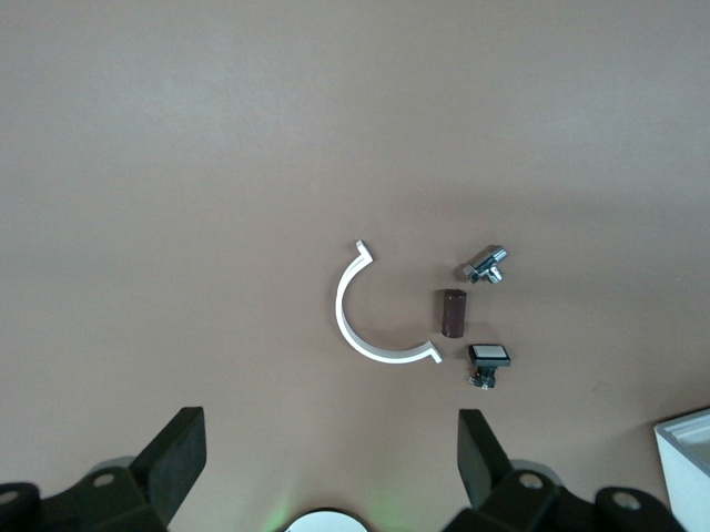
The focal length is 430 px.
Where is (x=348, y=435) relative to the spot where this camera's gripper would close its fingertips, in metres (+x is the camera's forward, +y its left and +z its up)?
(0.483, 0.004, -0.186)

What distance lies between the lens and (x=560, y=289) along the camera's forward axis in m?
0.583

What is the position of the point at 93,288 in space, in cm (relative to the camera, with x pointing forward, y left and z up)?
(58.3, 36.2, -2.5)

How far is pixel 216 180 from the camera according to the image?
0.542 m

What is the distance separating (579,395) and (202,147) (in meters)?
0.627

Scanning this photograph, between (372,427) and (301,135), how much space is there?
16.81 inches

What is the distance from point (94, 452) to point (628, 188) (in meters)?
0.852

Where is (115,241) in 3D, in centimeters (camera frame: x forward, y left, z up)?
(56.4, 32.0, 3.9)

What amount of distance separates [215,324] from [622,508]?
0.566 meters

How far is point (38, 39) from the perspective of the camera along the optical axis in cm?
49.6

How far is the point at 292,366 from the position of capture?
0.615 m

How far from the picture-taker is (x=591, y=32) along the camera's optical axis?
0.495 m

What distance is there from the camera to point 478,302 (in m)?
0.588

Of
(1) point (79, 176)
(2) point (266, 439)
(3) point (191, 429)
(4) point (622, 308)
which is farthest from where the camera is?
(2) point (266, 439)

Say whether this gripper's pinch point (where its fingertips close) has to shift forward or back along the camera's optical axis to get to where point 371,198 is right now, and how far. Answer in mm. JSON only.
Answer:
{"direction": "forward", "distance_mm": 385}

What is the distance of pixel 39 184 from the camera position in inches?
21.36

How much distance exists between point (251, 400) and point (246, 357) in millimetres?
71

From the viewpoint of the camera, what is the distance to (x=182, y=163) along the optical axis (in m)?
0.536

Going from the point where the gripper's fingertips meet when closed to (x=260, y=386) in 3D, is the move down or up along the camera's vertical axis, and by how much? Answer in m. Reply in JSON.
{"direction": "down", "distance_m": 0.106}

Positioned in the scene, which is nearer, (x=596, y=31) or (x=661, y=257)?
(x=596, y=31)

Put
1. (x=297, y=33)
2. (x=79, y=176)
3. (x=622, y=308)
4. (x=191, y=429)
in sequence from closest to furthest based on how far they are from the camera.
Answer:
1. (x=191, y=429)
2. (x=297, y=33)
3. (x=79, y=176)
4. (x=622, y=308)

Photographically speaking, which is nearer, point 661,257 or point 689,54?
point 689,54

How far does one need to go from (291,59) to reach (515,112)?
10.86 inches

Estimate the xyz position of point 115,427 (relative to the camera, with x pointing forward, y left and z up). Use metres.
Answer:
(0.644, 0.366, -0.237)

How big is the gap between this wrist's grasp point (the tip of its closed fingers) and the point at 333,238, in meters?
0.413

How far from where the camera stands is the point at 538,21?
49.2 centimetres
